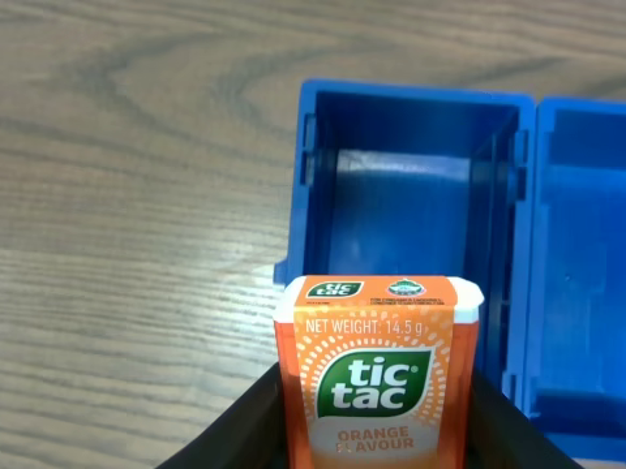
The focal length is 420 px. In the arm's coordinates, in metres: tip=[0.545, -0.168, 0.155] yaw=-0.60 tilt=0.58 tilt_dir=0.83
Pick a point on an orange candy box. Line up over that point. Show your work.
Orange candy box: at (380, 373)
Spot straight below the gripper: (368, 391)
Offset right in the picture ≈ 0.001 m
Offset up in the picture ≈ 0.009 m
Picture right, in the arm's axes = (cos(yaw), sin(yaw)) = (cos(-0.60), sin(-0.60)) = (0.825, -0.565)
Picture up, in the arm's axes = (-sin(yaw), cos(yaw)) = (0.565, 0.825)
Move = offset right × picture right + offset up × picture up = 0.001 × (0.825, -0.565) + 0.009 × (0.565, 0.825) = (0.006, 0.007) m
Target = tip + move = (0.545, -0.168) + (0.006, 0.007) = (0.551, -0.161) m
Distance to move = √(0.006² + 0.007²) = 0.009 m
Already lined up (within 0.02 m)? 0.009 < 0.02, so yes
